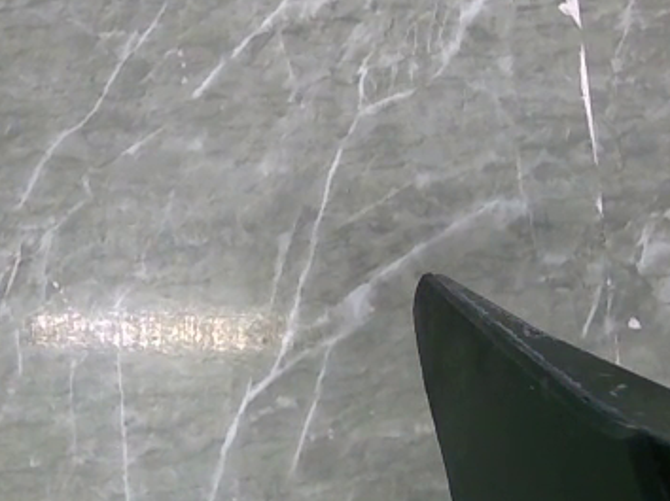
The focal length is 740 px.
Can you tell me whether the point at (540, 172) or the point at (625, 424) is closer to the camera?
the point at (625, 424)
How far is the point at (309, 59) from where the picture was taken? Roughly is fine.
37 cm
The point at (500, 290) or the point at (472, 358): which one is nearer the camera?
the point at (472, 358)
